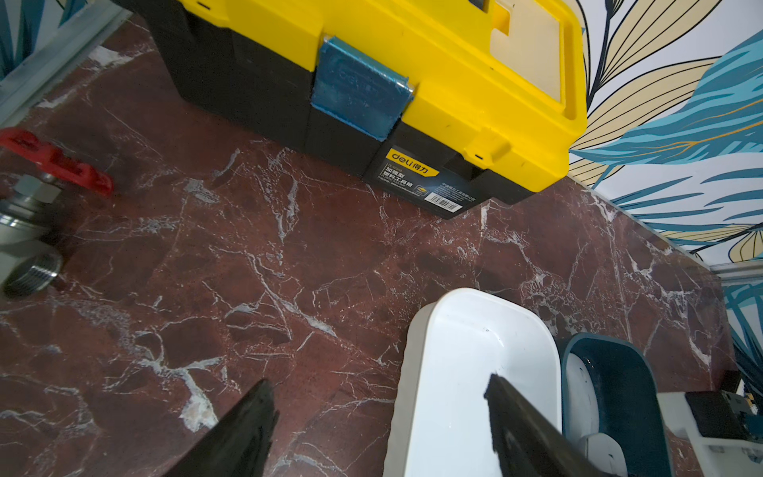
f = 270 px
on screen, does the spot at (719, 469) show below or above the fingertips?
below
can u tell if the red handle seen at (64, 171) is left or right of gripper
left
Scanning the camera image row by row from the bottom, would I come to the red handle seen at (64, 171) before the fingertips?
no
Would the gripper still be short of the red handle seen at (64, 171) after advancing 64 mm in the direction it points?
yes
